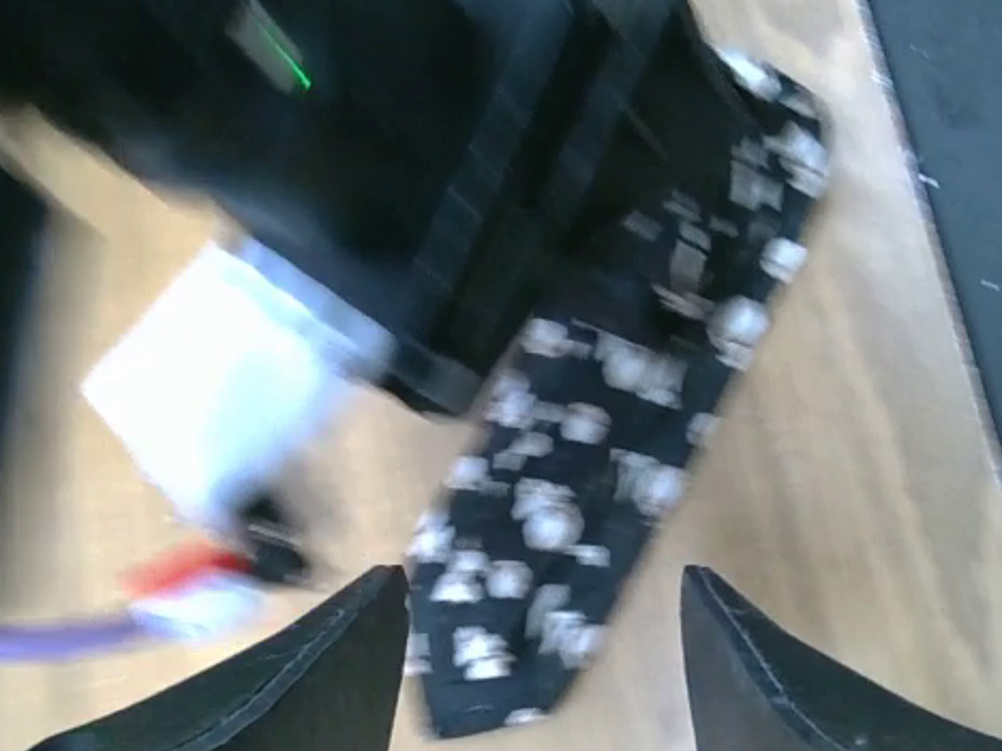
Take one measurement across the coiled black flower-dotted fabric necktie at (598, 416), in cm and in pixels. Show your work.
Physical size ≈ 24.2 cm
Edges: (433, 733), (779, 74)
Size in the image = √((779 - 433)² + (733 - 74)²) = 744 px
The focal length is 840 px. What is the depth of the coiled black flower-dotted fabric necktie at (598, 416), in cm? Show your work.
Depth = focal length · physical size / size in the image = 840 · 24.2 / 744 = 27.3 cm
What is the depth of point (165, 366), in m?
0.196
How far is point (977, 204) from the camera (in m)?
0.236
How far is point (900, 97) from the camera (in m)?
0.248
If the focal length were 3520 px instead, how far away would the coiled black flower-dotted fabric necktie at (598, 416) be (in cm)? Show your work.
Depth = focal length · physical size / size in the image = 3520 · 24.2 / 744 = 114.5 cm
